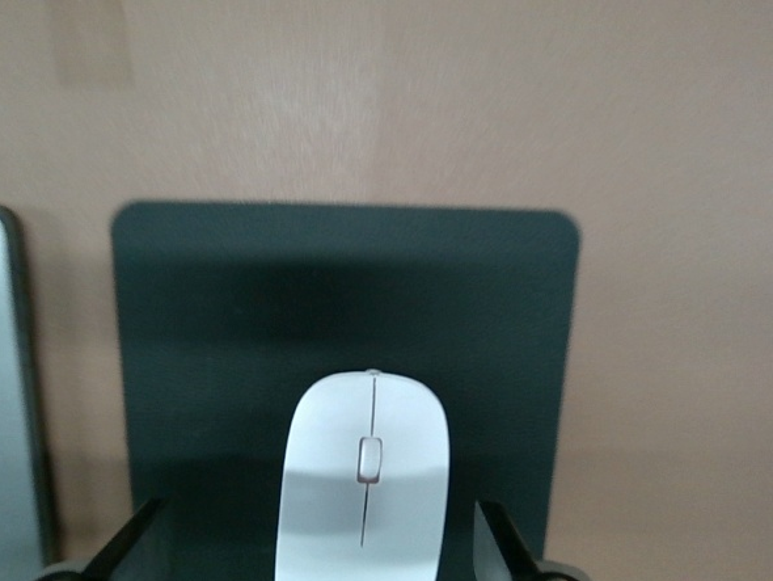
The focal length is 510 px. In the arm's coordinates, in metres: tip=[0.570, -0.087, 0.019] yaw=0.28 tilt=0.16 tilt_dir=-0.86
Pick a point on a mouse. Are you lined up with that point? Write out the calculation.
Mouse: pixel (363, 496)
Spot straight below the gripper: (325, 487)
Gap right in the picture ≈ 0.013 m
Gap up in the picture ≈ -0.005 m
Picture right, in the arm's axes = (cos(yaw), sin(yaw)) = (cos(0.28), sin(0.28)) = (0.961, 0.276)
Picture up, in the arm's axes = (-sin(yaw), cos(yaw)) = (-0.276, 0.961)
Move = gap right × picture right + gap up × picture up = 0.013 × (0.961, 0.276) + (-0.005) × (-0.276, 0.961) = (0.014, -0.001) m
Target = tip + move = (0.570, -0.087) + (0.014, -0.001) = (0.584, -0.088) m
Distance to move = √(0.014² + (-0.001)²) = 0.014 m
Lined up (within 0.02 m)? 0.014 < 0.02, so yes
